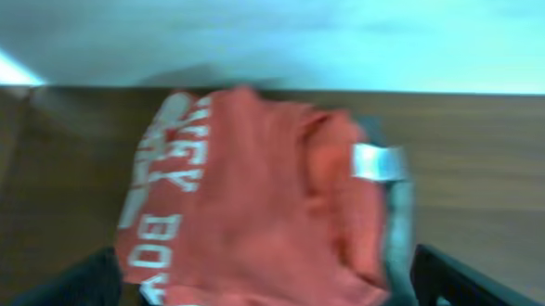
Pixel (37, 90) is how far from the camera? (Unit: cm) Just the number.
43.6

What's nearer the camera in this picture, pixel (323, 101) or pixel (133, 261)?
pixel (133, 261)

Tell me the distance from the viewpoint to pixel (469, 68). (Unit: cm) Just the number.
34.6

how far away is pixel (191, 5) from pixel (129, 128)
(Unit: cm) Just the number.
20.5

What's the depth to pixel (117, 19)? (Unit: cm) Just the number.
29.9

